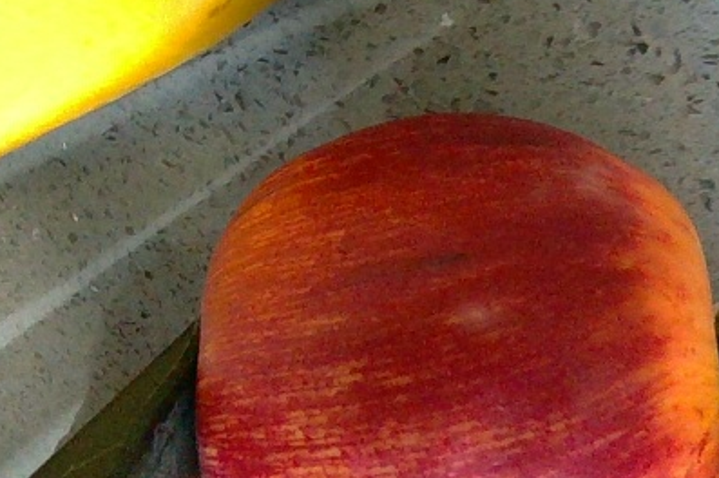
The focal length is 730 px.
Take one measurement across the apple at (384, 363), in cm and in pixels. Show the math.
Real size ~ 5.7 cm
Edges: (200, 363), (718, 363)
Size in pixels = 718 - 200 = 518 px
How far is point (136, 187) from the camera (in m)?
0.164
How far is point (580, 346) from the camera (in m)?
0.069
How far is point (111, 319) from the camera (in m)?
0.186
